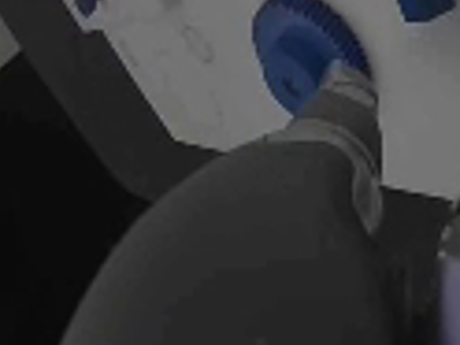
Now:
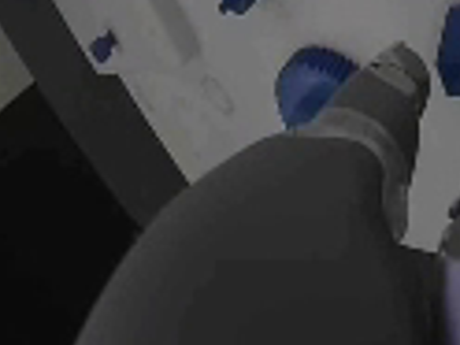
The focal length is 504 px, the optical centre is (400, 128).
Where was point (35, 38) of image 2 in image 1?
[20, 8]
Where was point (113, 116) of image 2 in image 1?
[97, 74]
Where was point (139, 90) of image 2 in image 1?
[122, 45]
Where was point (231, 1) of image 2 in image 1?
out of view
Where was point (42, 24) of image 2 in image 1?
out of view
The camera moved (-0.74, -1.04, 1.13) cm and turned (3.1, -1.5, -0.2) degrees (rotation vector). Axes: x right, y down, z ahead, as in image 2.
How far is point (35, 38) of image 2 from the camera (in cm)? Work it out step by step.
Match in image 1: (20, 8)
Lens distortion: too large to triangulate
Depth ≈ 46.9 cm
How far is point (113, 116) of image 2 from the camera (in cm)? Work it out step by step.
Match in image 1: (97, 74)
Lens distortion: too large to triangulate
Depth ≈ 44.3 cm
